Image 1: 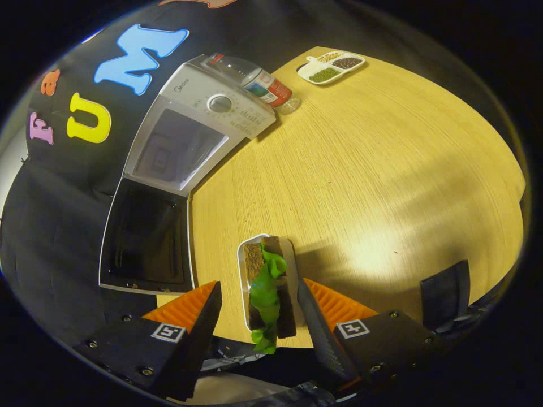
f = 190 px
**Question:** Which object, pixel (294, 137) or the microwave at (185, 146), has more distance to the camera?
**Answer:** The microwave at (185, 146).

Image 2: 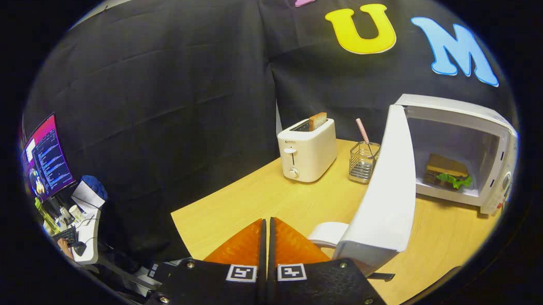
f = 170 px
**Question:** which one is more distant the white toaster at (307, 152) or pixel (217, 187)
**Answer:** Pixel (217, 187).

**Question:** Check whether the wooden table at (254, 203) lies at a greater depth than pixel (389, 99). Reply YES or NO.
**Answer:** NO.

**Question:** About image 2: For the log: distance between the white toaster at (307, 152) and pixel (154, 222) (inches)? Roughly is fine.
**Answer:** Around 35 inches.

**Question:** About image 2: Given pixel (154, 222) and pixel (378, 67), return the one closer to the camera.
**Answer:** Pixel (378, 67).

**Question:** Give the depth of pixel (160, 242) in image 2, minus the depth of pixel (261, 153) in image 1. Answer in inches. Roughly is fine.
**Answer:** 14 inches.

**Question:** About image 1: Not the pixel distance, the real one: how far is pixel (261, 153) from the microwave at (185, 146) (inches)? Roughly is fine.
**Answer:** Around 8 inches.

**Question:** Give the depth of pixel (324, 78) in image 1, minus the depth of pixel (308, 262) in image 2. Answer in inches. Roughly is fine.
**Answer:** 8 inches.

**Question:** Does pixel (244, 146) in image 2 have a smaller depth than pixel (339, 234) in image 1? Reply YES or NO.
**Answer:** NO.

